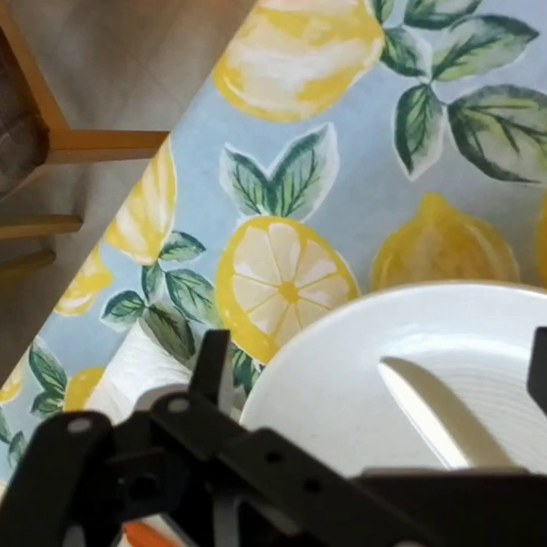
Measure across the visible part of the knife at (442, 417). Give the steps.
Physical size: about 2.2 cm
Edges: (421, 436), (461, 402)
Size in pixels = sqrt((461 - 421)^2 + (436 - 402)^2) = 52 px
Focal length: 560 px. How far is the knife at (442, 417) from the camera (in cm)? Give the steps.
Distance from the camera = focal length * physical size / size in pixels = 560 * 2.2 / 52 = 23.7 cm
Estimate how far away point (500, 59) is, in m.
0.203
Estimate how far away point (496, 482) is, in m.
0.097
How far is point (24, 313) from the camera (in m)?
1.685
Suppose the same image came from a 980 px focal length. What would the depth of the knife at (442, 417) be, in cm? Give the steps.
Distance from the camera = focal length * physical size / size in pixels = 980 * 2.2 / 52 = 41.5 cm
